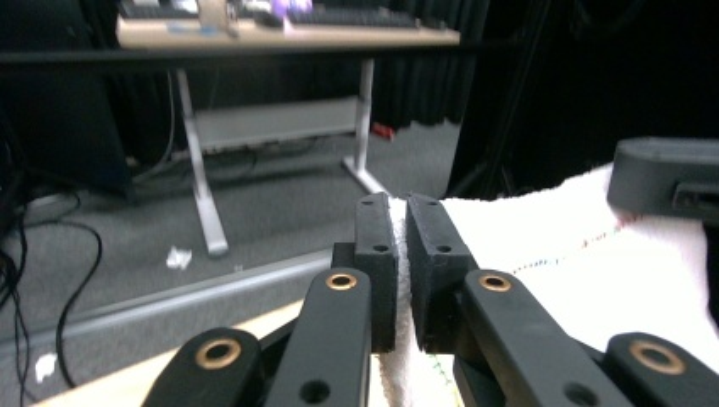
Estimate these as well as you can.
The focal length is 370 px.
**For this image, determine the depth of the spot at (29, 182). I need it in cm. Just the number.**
150

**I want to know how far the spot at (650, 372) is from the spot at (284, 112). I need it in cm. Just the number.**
159

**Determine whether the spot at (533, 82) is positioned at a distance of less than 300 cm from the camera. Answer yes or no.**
yes

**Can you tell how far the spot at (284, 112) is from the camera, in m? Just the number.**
1.55

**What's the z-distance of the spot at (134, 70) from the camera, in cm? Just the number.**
74

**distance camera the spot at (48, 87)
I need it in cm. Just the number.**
119

